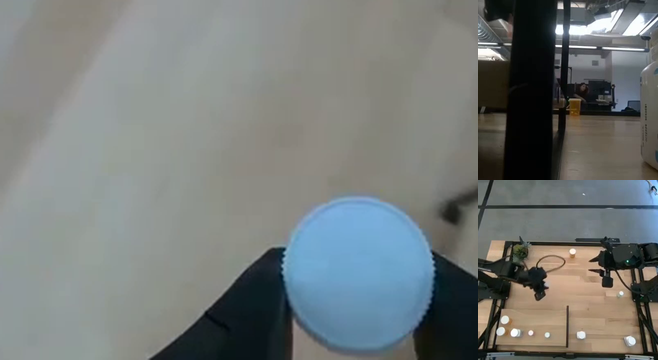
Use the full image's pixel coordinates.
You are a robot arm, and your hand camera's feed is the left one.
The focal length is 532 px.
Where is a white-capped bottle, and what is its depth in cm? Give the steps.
Location: (355, 277)
Edge pixels: (358, 196), (358, 354)
Apparent size = 354 − 196 = 158 px
Actual size ≈ 2.7 cm
Distance = focal length × actual size ÷ apparent size = 532 × 2.7 ÷ 158 = 9.1 cm
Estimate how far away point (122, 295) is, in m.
0.300
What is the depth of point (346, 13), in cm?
37.3
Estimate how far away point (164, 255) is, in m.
0.310
